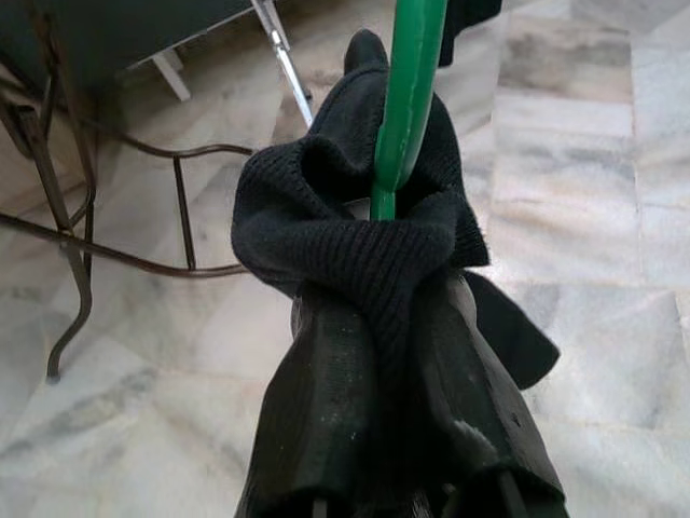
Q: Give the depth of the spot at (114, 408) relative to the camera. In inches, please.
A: ~34.3 in.
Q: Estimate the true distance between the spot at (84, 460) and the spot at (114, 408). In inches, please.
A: ~4.0 in.
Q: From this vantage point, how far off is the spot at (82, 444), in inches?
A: ~33.4 in.
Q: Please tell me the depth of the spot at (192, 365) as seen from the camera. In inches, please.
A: ~34.6 in.
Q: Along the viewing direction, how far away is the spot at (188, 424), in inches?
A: ~32.1 in.
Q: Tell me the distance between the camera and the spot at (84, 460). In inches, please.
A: ~32.8 in.
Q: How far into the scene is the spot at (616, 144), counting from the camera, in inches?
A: ~36.0 in.
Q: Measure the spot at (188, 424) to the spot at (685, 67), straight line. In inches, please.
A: ~51.7 in.
